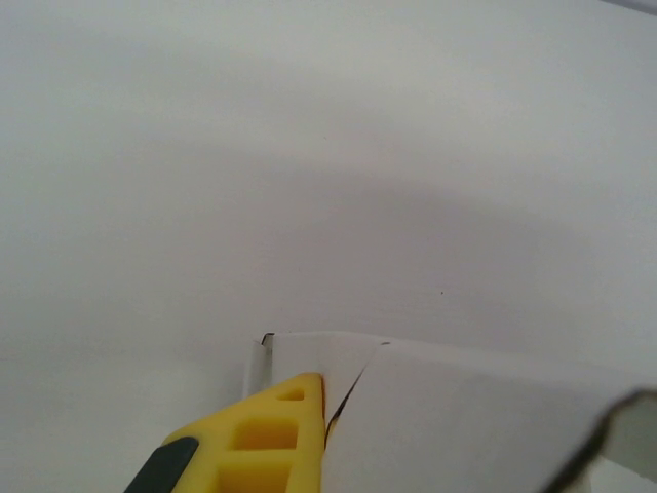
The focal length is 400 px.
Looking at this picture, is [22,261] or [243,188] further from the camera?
[243,188]

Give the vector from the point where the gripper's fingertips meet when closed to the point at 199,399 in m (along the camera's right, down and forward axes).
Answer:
(-0.060, 0.036, 0.092)

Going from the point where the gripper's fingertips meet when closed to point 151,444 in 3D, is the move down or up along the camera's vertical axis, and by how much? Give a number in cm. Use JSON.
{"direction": "down", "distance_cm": 5.2}

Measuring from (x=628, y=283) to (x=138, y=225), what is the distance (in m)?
0.32

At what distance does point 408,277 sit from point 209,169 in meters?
0.13

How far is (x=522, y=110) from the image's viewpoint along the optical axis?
31.2cm

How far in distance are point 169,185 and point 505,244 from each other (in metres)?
0.21

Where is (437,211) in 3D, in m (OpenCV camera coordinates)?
(0.072, -0.023, 0.257)

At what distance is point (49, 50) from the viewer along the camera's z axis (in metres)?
0.23

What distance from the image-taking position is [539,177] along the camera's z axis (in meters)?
0.29

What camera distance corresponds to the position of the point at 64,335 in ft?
0.59

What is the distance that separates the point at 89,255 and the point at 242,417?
0.16 meters

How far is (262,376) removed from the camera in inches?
7.64

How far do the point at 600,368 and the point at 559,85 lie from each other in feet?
0.76

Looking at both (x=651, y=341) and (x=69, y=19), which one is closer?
(x=69, y=19)

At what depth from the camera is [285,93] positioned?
0.26 metres

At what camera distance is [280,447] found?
7.3 cm

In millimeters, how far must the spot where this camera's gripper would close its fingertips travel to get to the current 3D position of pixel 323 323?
120

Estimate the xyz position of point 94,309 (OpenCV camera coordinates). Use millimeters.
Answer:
(-107, 29, 186)

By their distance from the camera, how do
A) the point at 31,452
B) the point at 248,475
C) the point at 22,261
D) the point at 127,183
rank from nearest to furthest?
the point at 248,475 → the point at 31,452 → the point at 22,261 → the point at 127,183

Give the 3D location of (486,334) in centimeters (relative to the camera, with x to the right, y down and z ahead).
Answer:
(9.5, 5.1, 23.5)

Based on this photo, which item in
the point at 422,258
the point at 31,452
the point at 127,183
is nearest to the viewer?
the point at 31,452

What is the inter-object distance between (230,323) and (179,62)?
16.3cm

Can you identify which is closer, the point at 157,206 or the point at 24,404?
the point at 24,404

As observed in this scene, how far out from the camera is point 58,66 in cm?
22.3

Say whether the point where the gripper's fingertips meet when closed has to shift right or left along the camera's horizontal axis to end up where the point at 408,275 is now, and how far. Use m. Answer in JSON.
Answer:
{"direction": "right", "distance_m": 0.047}

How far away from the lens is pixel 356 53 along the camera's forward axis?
0.940ft
